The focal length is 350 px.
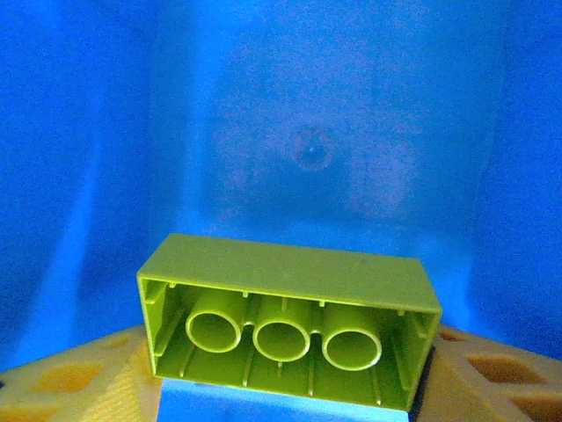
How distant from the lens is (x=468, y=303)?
0.125 metres

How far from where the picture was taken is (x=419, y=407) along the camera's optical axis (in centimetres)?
8.5

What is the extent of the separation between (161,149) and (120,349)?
0.268ft

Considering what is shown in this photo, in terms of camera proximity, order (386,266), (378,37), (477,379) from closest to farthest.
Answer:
(477,379)
(386,266)
(378,37)

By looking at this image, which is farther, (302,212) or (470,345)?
(302,212)

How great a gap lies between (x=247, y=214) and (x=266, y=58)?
59 millimetres

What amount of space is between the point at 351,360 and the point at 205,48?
11.6 centimetres

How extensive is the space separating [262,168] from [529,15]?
4.00 inches

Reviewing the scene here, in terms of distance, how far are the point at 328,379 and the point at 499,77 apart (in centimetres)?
11.5

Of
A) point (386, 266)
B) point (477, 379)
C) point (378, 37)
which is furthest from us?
point (378, 37)

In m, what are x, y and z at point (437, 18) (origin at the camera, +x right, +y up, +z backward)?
(0.055, 0.067, -0.120)

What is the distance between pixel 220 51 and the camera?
128mm

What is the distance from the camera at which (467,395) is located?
2.51 inches

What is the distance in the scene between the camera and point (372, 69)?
0.408 feet

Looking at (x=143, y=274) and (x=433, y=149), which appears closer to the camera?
(x=143, y=274)

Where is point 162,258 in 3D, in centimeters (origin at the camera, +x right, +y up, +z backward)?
(-2.8, -1.1, -8.1)

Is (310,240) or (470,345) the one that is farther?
(310,240)

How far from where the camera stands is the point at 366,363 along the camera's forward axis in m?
0.080

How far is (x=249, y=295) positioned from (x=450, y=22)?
11.5 cm

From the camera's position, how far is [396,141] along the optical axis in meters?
0.127

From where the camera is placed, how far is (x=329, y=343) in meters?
0.085

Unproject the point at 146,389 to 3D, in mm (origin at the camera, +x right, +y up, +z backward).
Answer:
(-33, -43, -83)

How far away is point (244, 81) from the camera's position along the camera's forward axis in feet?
0.423
